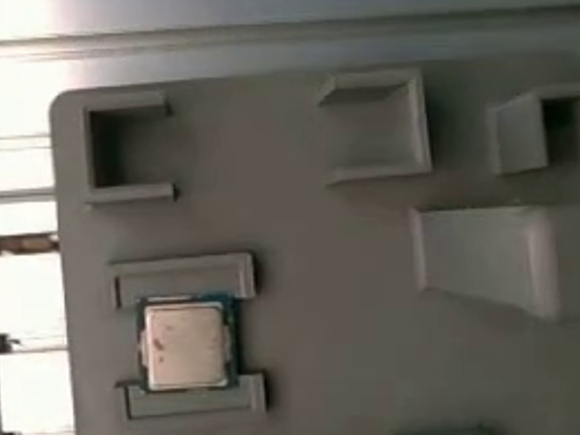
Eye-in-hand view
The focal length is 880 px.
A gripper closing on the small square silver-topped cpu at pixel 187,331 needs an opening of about 34 mm.
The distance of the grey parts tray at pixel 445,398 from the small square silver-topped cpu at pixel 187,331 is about 109 mm.
